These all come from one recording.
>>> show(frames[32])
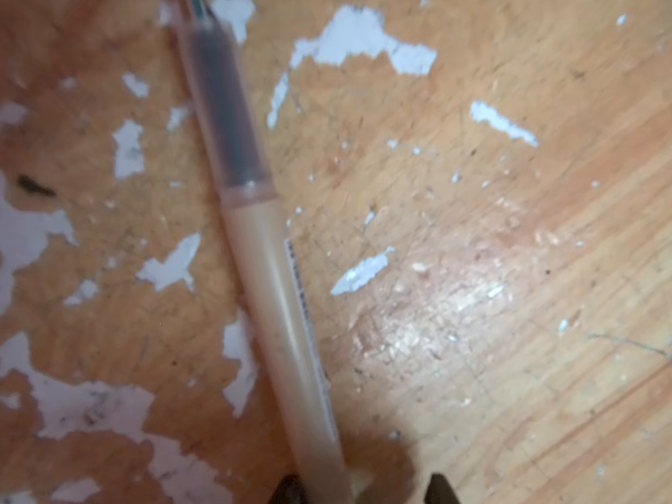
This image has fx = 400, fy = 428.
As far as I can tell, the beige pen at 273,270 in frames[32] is 8.2 centimetres from the camera.
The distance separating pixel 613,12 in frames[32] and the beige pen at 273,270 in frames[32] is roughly 9.9 centimetres.
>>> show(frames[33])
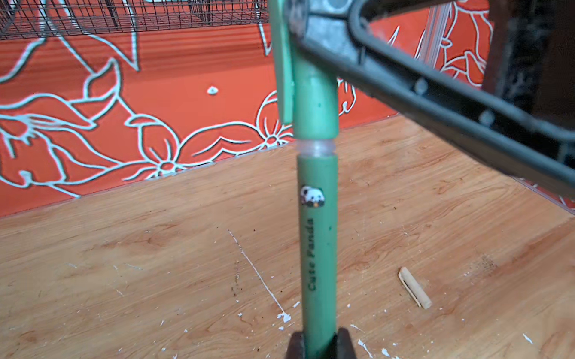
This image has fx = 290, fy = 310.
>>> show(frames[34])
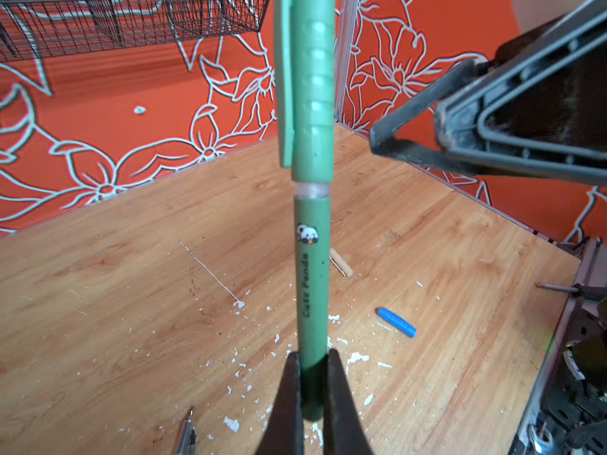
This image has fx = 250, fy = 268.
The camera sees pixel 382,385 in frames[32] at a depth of 9.6 centimetres.
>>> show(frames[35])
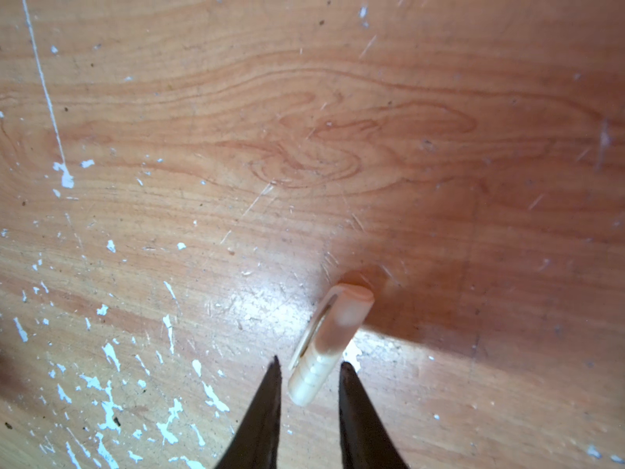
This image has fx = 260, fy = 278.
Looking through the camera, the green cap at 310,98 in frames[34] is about 6.8 centimetres away.
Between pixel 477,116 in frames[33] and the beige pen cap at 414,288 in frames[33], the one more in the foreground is pixel 477,116 in frames[33].
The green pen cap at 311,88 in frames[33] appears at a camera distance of 7.2 centimetres.
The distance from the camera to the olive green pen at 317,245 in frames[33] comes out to 8.0 centimetres.
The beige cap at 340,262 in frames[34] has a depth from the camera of 44.7 centimetres.
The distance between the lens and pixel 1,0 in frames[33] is 41.1 centimetres.
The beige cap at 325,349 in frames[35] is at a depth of 9.5 centimetres.
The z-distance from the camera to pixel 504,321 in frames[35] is 9.4 centimetres.
